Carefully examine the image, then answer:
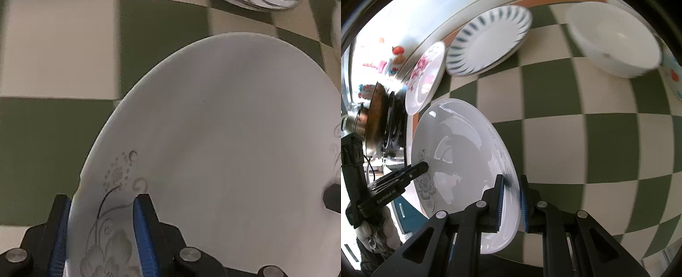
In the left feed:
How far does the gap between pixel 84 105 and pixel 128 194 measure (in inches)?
3.24

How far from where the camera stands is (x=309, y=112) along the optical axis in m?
0.172

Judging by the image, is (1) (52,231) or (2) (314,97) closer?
(1) (52,231)

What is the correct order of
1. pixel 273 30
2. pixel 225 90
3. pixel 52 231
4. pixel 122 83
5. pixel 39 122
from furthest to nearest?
pixel 273 30, pixel 122 83, pixel 39 122, pixel 225 90, pixel 52 231

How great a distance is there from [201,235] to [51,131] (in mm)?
113

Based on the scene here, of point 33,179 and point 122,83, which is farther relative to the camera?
point 122,83

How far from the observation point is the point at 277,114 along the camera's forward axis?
166mm

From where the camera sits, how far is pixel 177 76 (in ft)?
0.384

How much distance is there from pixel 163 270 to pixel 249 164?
11.1 cm

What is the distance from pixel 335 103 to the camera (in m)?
0.171

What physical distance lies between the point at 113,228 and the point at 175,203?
0.127 ft

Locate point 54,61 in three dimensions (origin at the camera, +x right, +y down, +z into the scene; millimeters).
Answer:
(-77, -52, 170)

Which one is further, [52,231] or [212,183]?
[212,183]

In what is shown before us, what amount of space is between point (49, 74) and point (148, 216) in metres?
0.125

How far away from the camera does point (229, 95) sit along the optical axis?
145mm

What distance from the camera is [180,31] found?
0.687ft

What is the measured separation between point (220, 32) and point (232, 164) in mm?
121

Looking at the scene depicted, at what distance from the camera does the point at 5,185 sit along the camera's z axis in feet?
0.502

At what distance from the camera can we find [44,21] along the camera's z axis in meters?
0.169

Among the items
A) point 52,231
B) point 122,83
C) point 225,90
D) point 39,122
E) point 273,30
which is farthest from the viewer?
point 273,30

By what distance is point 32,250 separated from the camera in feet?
0.231

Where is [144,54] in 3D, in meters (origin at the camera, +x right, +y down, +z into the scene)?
(-0.017, -0.061, 0.196)

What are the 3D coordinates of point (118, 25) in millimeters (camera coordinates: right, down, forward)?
(-35, -83, 190)
